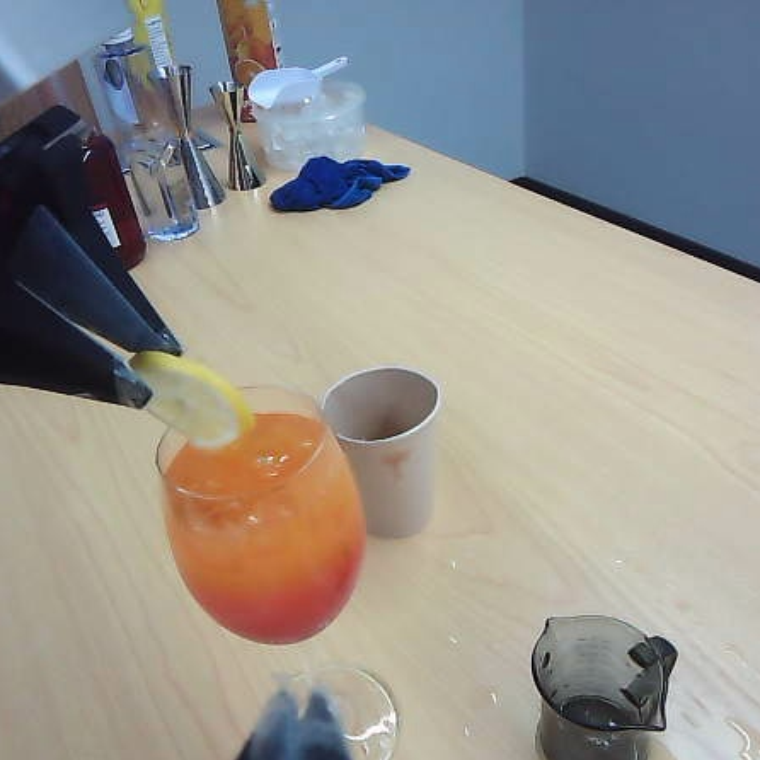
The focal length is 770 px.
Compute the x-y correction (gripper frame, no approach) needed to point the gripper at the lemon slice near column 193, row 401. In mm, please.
left: 64, down: 69

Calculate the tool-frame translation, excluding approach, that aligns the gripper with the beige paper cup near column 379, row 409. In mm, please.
right: 3, down: 189

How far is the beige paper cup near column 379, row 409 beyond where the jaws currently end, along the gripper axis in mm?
375

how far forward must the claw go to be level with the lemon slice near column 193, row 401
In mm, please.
187

